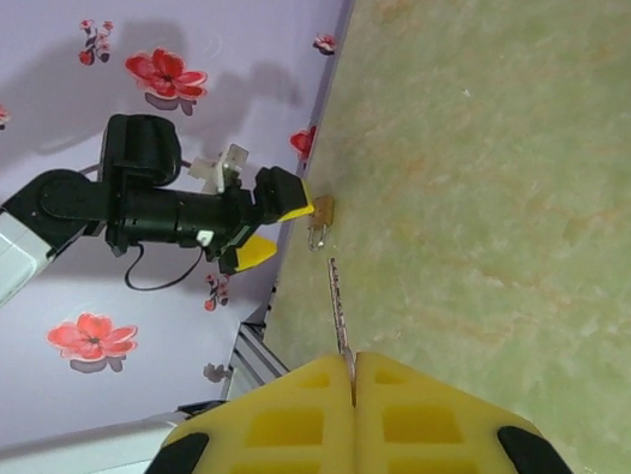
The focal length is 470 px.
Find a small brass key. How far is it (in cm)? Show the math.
Position in the image: (320, 223)
Endpoints: (316, 250), (325, 196)
Size in the image = √((325 − 316)² + (250 − 196)²) = 55 px
True size ≈ 7.4 cm
Distance = focal length × true size ÷ size in the image = 470 × 7.4 ÷ 55 = 63.2 cm
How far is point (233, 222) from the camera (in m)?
0.489
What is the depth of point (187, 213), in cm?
46.8
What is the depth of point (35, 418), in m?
0.656
